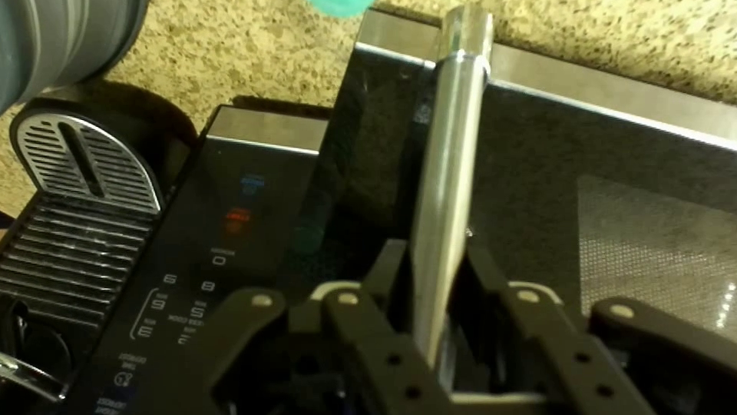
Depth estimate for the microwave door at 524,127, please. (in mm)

Depth: 220 mm.

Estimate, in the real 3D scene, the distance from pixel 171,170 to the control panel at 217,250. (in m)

Close to 0.115 m.

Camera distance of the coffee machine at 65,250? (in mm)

About 349 mm.

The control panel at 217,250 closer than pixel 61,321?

yep

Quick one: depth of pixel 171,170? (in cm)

Its depth is about 35.2 cm.

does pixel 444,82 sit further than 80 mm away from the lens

yep

